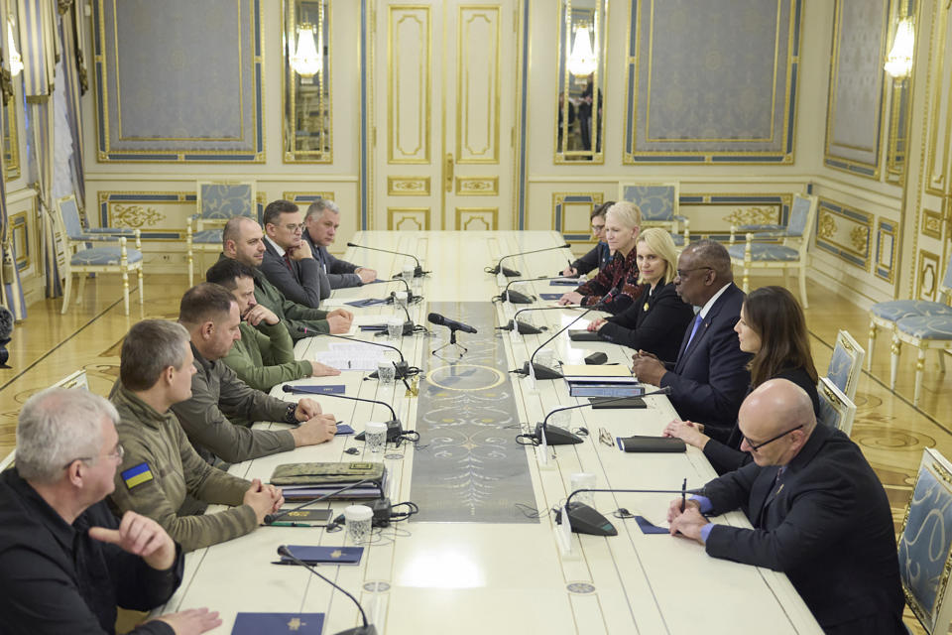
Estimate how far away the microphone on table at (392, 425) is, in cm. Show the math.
Edges: (301, 385), (415, 441)
Actual span ≈ 39.8 cm
Span in the image = sqrt((415 - 301)^2 + (441 - 385)^2) = 127 px
Focal length ≈ 1070 px
Distance from the camera = focal length * actual span / span in the image = 1070 * 39.8 / 127 = 335.3 cm
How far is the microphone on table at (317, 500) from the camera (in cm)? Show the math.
Edges: (264, 520), (375, 481)
Actual span ≈ 31.2 cm
Span in the image = sqrt((375 - 264)^2 + (520 - 481)^2) = 118 px
Distance from the camera = focal length * actual span / span in the image = 1070 * 31.2 / 118 = 282.9 cm
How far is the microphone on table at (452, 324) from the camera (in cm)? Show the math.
Edges: (428, 315), (476, 333)
Actual span ≈ 20.9 cm
Span in the image = sqrt((476 - 428)^2 + (333 - 315)^2) = 51 px
Distance from the camera = focal length * actual span / span in the image = 1070 * 20.9 / 51 = 438.5 cm
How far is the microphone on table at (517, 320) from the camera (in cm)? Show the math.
Edges: (496, 328), (579, 309)
Actual span ≈ 39.1 cm
Span in the image = sqrt((579 - 496)^2 + (328 - 309)^2) = 85 px
Distance from the camera = focal length * actual span / span in the image = 1070 * 39.1 / 85 = 492.2 cm
